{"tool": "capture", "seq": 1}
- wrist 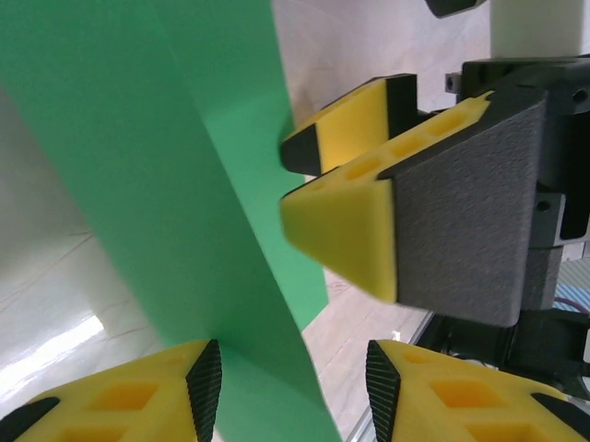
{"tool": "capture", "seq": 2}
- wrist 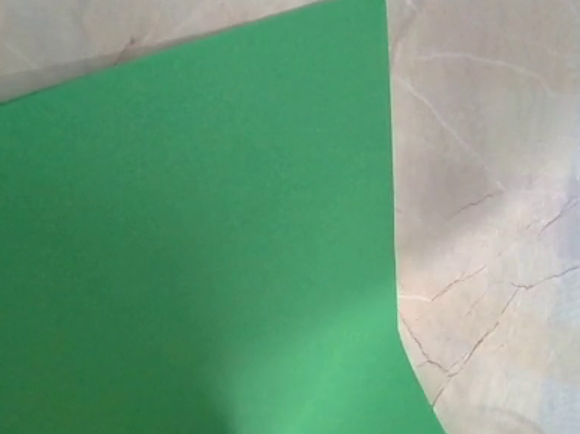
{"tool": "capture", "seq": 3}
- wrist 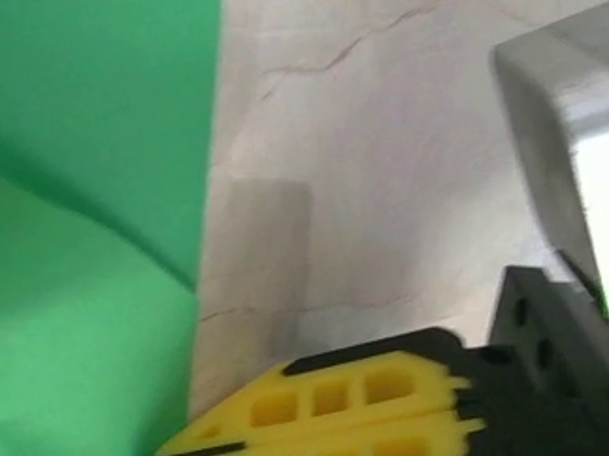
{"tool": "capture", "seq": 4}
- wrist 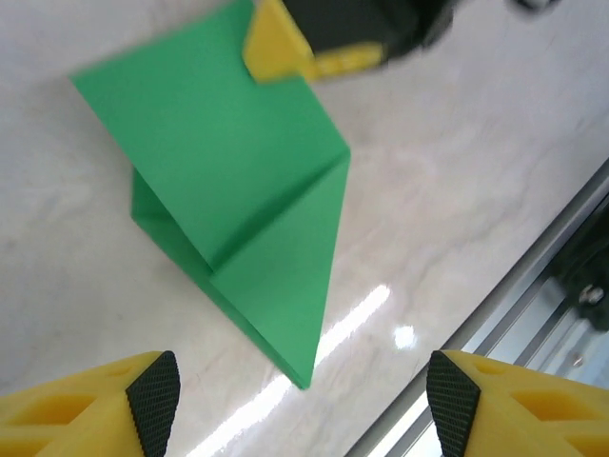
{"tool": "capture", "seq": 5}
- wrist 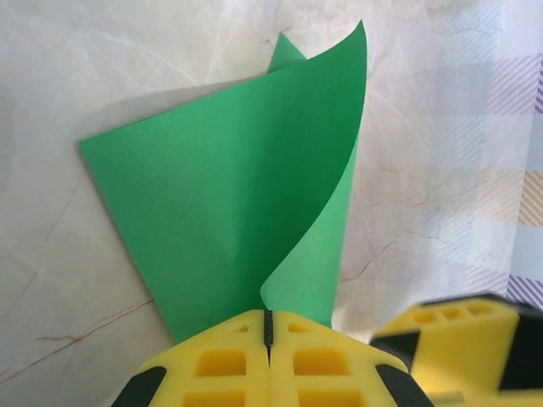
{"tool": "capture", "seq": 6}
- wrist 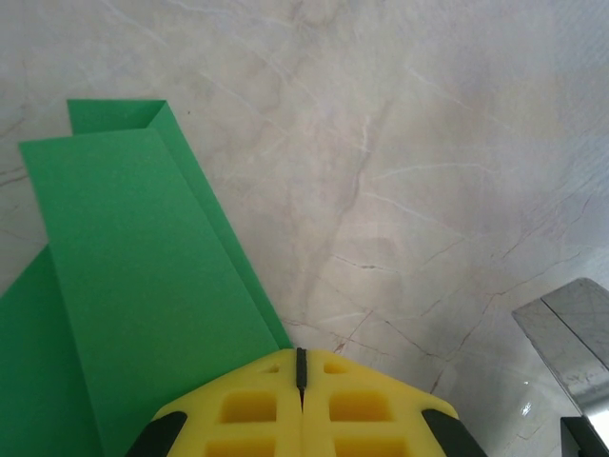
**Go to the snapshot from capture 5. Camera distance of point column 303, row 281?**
4.0 in.

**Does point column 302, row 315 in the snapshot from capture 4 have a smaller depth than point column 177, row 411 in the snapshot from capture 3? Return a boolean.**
False

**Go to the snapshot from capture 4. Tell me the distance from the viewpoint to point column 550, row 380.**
2.8 in.

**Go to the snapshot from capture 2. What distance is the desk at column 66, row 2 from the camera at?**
2.3 in.

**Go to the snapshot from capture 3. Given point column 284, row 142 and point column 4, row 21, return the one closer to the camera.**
Point column 4, row 21.

